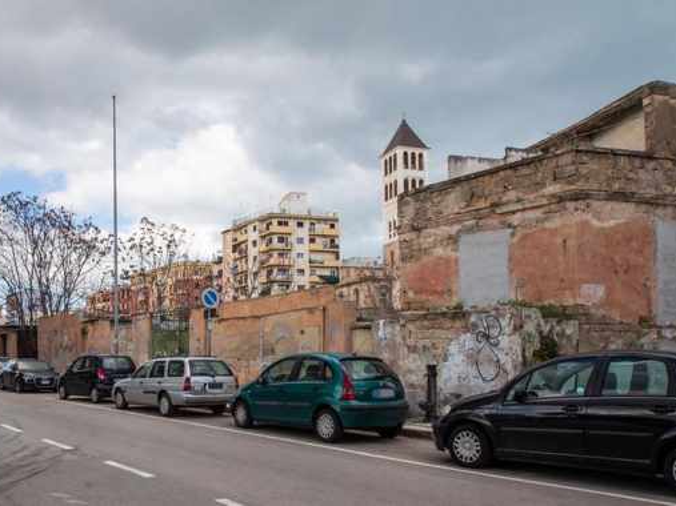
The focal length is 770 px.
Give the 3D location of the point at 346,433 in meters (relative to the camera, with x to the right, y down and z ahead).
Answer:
(0.15, 3.33, 14.12)

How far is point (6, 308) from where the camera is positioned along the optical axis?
49514 millimetres

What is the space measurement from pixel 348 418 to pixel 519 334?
4.05 m

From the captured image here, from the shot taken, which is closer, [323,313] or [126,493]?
[126,493]

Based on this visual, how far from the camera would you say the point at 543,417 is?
30.5 ft

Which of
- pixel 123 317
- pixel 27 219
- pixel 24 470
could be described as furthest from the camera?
pixel 27 219

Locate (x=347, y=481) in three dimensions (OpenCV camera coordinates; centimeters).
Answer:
(11, 270, 904)

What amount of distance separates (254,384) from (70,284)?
34033mm

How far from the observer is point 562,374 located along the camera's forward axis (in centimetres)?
938

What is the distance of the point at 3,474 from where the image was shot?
9611 mm

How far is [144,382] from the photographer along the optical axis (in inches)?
743

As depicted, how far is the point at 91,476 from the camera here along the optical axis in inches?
370

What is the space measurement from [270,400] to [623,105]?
11.3 metres

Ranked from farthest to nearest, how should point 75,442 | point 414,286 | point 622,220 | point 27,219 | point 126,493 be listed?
point 27,219
point 414,286
point 622,220
point 75,442
point 126,493

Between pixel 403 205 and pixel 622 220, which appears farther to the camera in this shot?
pixel 403 205

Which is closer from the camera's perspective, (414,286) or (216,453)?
(216,453)

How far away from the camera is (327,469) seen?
391 inches

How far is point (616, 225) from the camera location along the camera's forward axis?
612 inches

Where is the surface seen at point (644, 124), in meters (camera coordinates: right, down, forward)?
(7.11, -2.98, 17.68)

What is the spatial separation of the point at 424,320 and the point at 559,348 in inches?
120

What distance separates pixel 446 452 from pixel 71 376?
621 inches

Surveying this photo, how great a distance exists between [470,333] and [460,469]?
5.90 metres

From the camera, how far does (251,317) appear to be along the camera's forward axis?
23.7m
